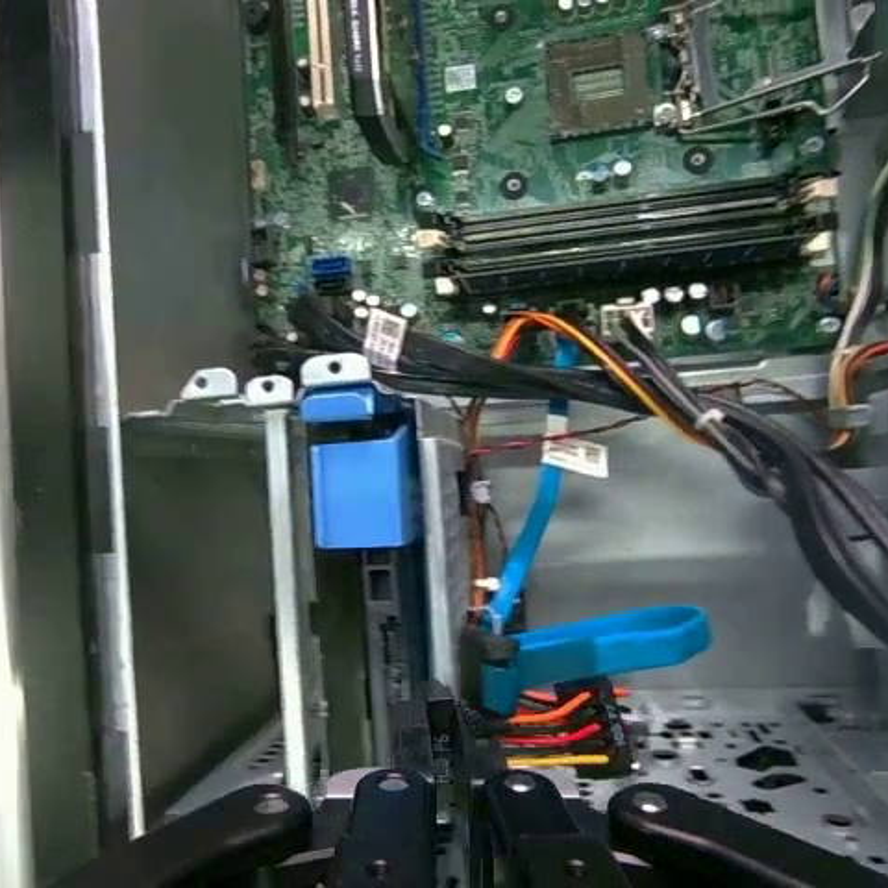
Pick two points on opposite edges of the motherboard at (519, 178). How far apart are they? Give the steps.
Actual size ≈ 24.4 cm
Endpoints: (250, 178), (833, 178)
Size in the image = 833 - 250 = 583 px
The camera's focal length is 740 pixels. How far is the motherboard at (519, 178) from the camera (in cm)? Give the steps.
Distance from the camera = focal length × actual size / size in the image = 740 × 24.4 / 583 = 31.0 cm
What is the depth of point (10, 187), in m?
0.18
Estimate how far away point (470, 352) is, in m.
0.25
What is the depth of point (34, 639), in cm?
18.1
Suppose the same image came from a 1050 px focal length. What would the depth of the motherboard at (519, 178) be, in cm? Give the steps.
Distance from the camera = focal length × actual size / size in the image = 1050 × 24.4 / 583 = 43.9 cm
